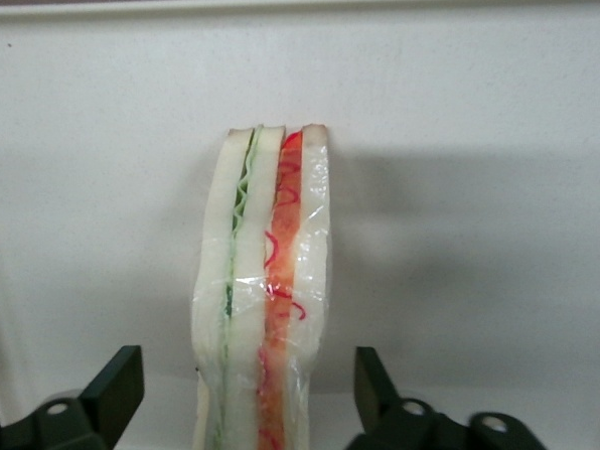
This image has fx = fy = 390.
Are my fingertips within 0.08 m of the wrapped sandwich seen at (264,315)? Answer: Yes
